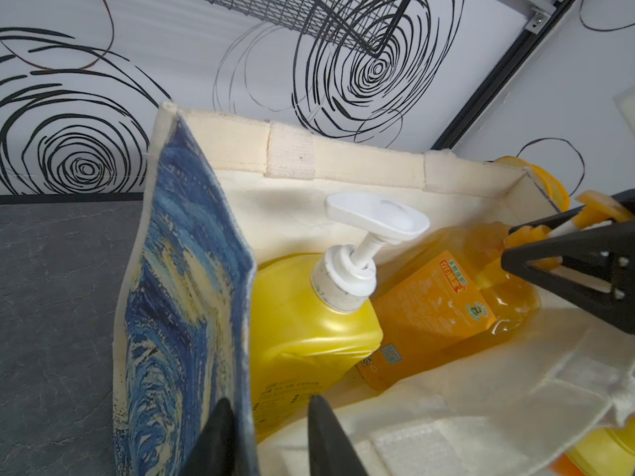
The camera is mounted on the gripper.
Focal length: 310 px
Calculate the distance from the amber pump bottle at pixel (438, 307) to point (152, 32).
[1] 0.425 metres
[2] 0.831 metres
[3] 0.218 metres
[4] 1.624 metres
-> 1
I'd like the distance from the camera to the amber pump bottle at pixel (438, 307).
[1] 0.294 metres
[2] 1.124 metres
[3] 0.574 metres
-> 1
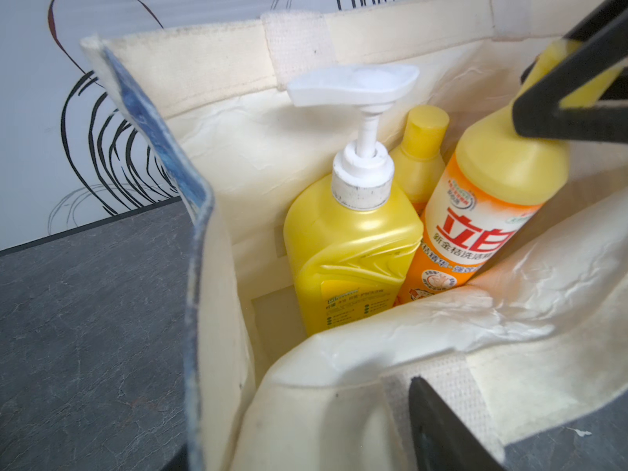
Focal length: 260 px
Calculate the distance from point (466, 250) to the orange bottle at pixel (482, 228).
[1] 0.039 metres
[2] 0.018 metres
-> 2
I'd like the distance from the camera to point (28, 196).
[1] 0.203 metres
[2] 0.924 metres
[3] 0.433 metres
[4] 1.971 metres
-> 3
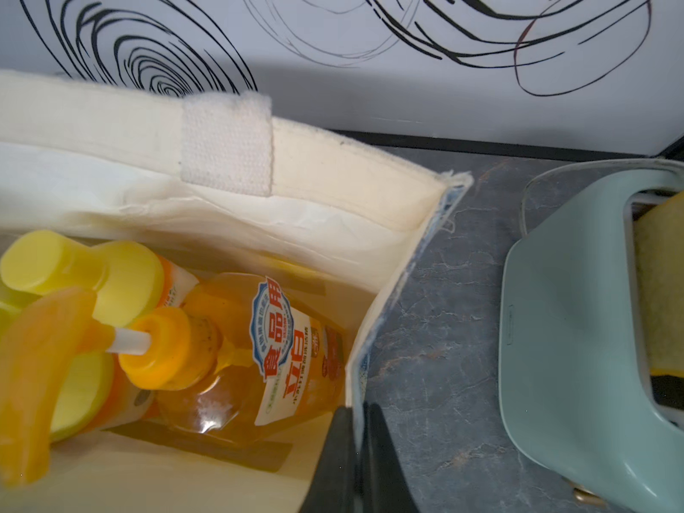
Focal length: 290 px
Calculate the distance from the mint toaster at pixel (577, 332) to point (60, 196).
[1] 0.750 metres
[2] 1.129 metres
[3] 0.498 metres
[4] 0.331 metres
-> 4
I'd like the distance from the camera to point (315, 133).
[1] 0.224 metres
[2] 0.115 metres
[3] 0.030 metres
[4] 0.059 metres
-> 2
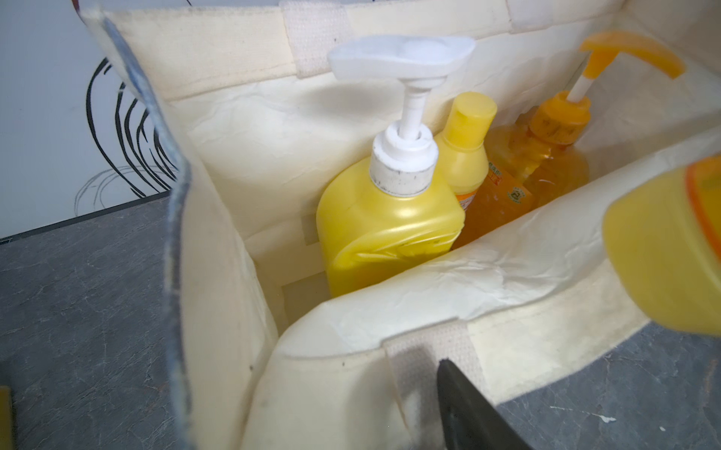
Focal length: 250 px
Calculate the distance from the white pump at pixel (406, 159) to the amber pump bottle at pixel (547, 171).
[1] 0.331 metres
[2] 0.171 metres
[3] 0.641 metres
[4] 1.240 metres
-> 2
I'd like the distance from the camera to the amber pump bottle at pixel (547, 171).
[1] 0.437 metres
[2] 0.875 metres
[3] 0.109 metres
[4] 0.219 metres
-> 4
